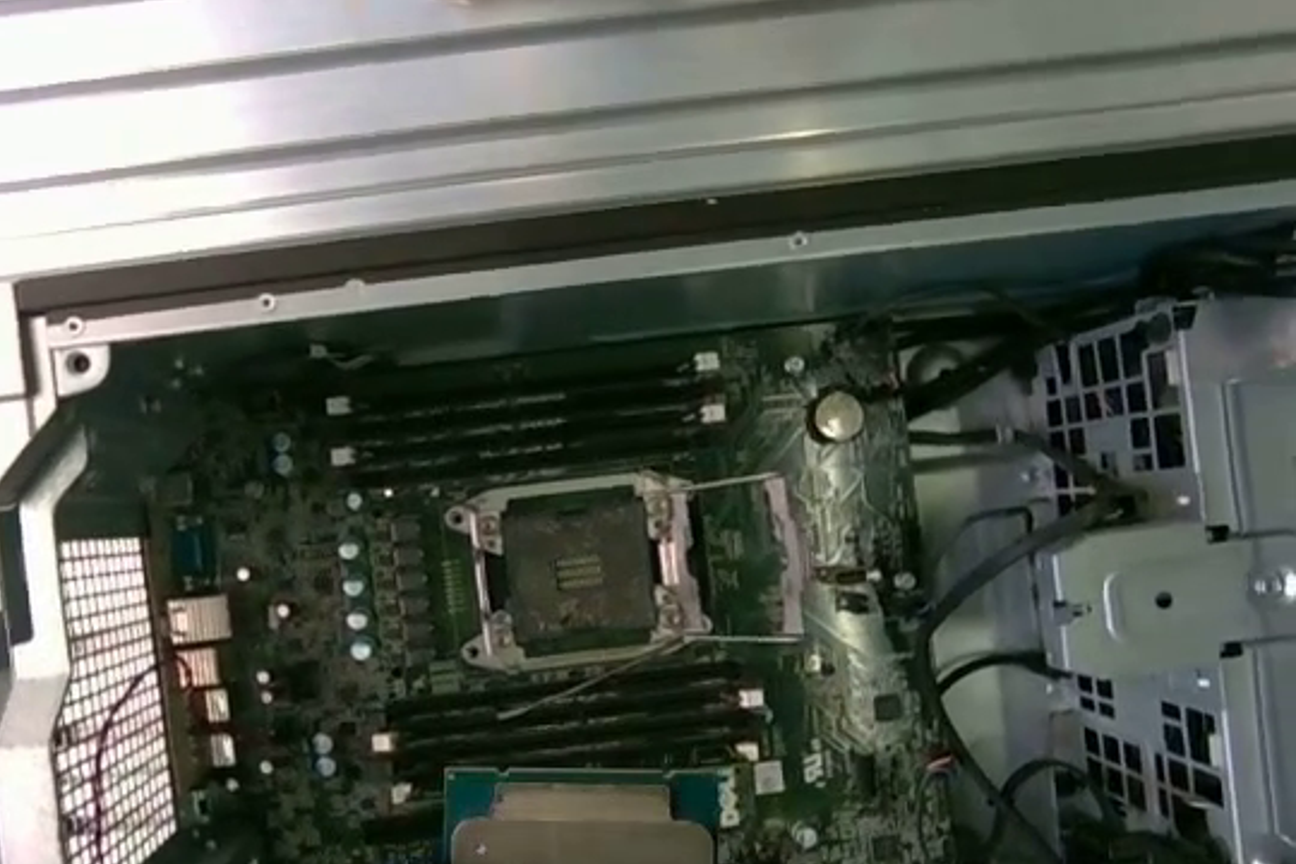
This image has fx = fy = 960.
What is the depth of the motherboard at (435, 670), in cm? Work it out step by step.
True size ≈ 28.9 cm
Edges: (179, 681), (896, 652)
Size in pixels = √((896 − 179)² + (681 − 652)²) = 718 px
Depth = focal length × true size / size in pixels = 960 × 28.9 / 718 = 38.6 cm
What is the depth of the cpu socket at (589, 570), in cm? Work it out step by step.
True size ≈ 8.6 cm
Edges: (477, 584), (686, 558)
Size in pixels = √((686 − 477)² + (584 − 558)²) = 211 px
Depth = focal length × true size / size in pixels = 960 × 8.6 / 211 = 39.1 cm
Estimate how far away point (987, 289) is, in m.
0.368
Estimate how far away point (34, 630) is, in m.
0.257
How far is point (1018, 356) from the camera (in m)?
0.403
